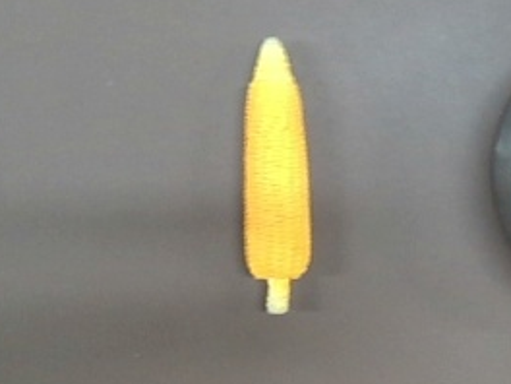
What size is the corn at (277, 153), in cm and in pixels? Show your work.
Physical span ≈ 20.6 cm
Endpoints: (277, 39), (277, 313)
Span in the image = 313 − 39 = 274 px
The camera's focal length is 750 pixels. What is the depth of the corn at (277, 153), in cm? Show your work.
Depth = focal length × physical span / span in the image = 750 × 20.6 / 274 = 56.4 cm
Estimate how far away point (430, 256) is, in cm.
59.8
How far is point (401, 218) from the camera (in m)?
0.59
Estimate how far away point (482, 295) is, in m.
0.60
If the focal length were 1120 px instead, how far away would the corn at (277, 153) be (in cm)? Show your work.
Depth = focal length × physical span / span in the image = 1120 × 20.6 / 274 = 84.2 cm
